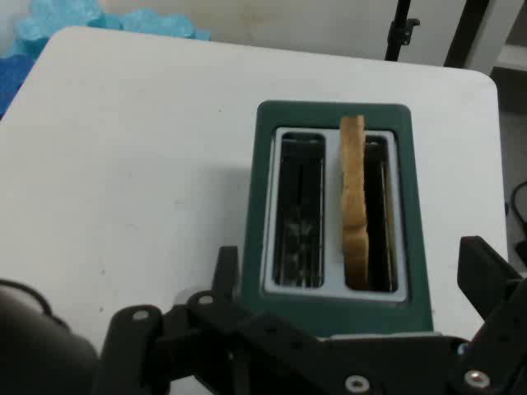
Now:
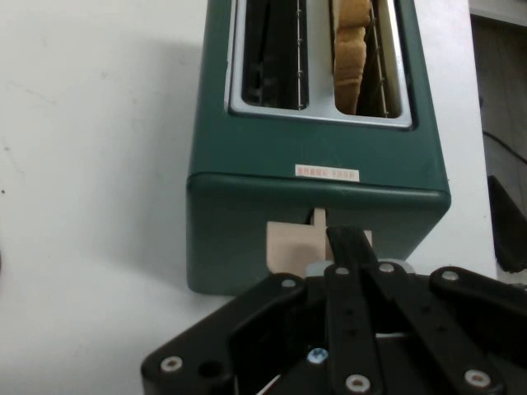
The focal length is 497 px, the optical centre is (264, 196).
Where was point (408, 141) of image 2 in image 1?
[403, 314]
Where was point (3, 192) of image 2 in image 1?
[101, 309]
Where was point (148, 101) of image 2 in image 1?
[211, 223]
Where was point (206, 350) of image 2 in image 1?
on the gripper
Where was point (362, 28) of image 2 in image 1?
[363, 224]
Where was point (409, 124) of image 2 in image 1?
[405, 298]
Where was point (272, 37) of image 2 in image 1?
[307, 186]
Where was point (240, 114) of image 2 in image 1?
[271, 294]
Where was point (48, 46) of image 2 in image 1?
[133, 178]
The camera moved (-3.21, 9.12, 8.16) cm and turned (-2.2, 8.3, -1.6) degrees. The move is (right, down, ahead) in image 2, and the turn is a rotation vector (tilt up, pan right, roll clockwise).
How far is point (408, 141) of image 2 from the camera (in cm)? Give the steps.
Match in image 1: (403, 314)
Lens distortion: small
Without the rotation = (403, 314) rotated by (2.2, -8.3, 1.6) degrees = (324, 294)
Disparity in y = 294 - 141 = 153 px
Pixels from centre = 294 - 196 = 98 px
Depth = (focal length * move down - pixels from centre * move ahead) / disparity = (497 * 9.12 - 98 * 8.16) / 153 = (4532.64 - 799.68) / 153 = 3732.96 / 153 = 24.4 cm
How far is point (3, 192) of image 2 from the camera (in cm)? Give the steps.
Match in image 1: (101, 309)
Lens distortion: small
Without the rotation = (101, 309) rotated by (2.2, -8.3, 1.6) degrees = (15, 289)
Disparity in y = 289 - 192 = 97 px
Pixels from centre = 289 - 196 = 93 px
Depth = (focal length * move down - pixels from centre * move ahead) / disparity = (497 * 9.12 - 93 * 8.16) / 97 = (4532.64 - 758.88) / 97 = 3773.76 / 97 = 38.9 cm
